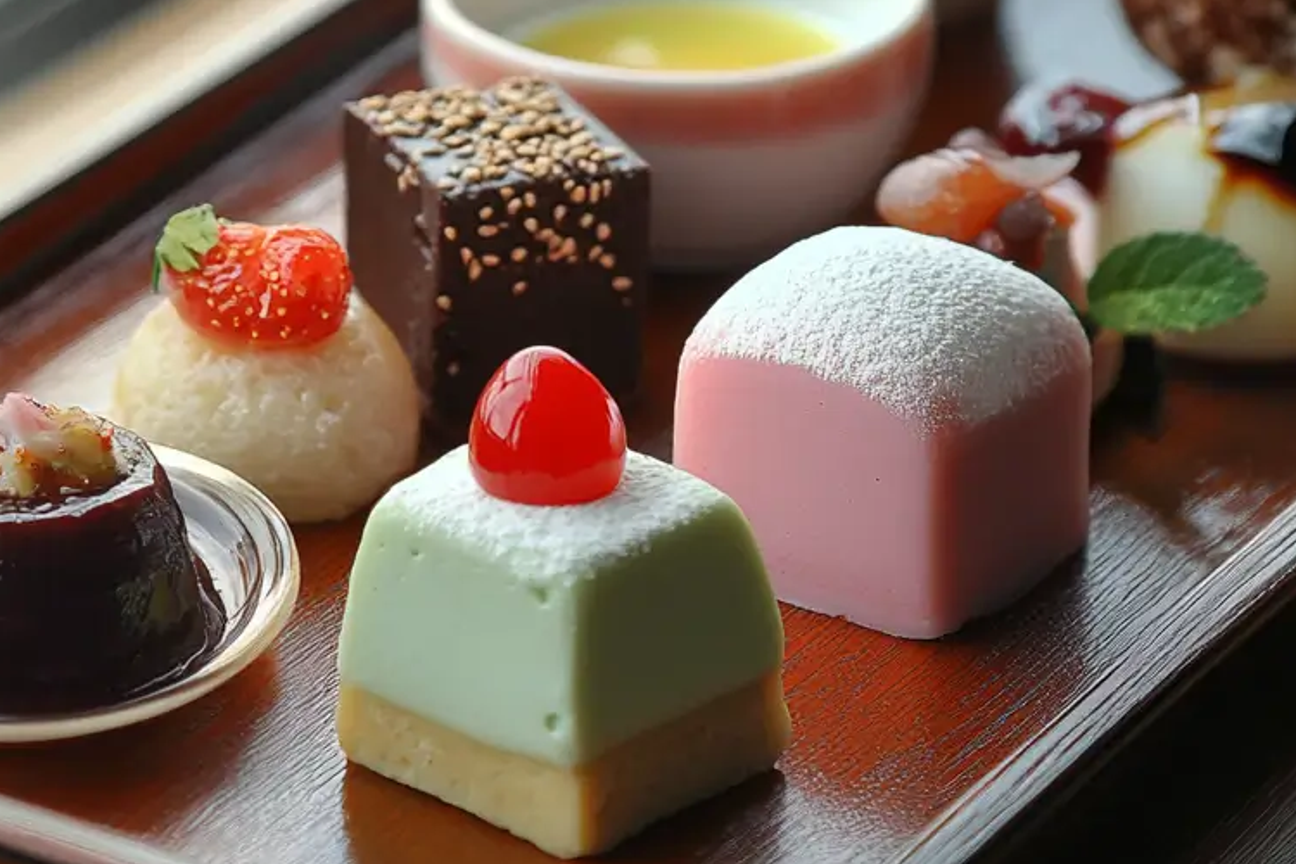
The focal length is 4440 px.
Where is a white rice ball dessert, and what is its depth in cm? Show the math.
Location: (279, 410)
Edges: (120, 377), (417, 438)
Span in pixels = sqrt((417 - 120)**2 + (438 - 377)**2) = 303 px
Physical span ~ 4.5 cm
Depth = focal length * physical span / span in pixels = 4440 * 4.5 / 303 = 65.9 cm
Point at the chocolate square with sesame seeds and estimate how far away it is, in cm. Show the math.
Location: (495, 234)
Edges: (367, 95), (636, 382)
Span in pixels = sqrt((636 - 367)**2 + (382 - 95)**2) = 393 px
Physical span ~ 6.0 cm
Depth = focal length * physical span / span in pixels = 4440 * 6.0 / 393 = 67.8 cm
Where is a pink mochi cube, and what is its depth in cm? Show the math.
Location: (892, 425)
Edges: (716, 304), (1077, 550)
Span in pixels = sqrt((1077 - 716)**2 + (550 - 304)**2) = 437 px
Physical span ~ 6.2 cm
Depth = focal length * physical span / span in pixels = 4440 * 6.2 / 437 = 63.0 cm
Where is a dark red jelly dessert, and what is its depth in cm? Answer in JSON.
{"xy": [12, 572], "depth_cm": 59.7}
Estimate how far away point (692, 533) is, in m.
0.590
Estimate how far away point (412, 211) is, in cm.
67.5
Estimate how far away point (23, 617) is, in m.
0.598
